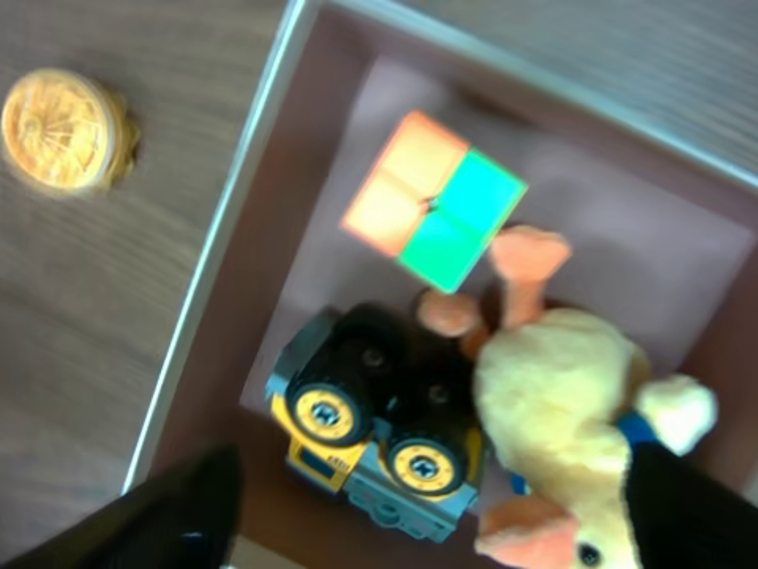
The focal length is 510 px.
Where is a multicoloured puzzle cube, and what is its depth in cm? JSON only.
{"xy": [431, 207], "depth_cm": 18.8}
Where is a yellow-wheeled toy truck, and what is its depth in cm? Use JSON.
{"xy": [371, 378], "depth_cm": 20.1}
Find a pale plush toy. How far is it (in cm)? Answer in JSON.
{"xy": [561, 369], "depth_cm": 18.9}
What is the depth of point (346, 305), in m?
0.253
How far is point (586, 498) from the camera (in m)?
0.176
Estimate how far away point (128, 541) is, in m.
0.062
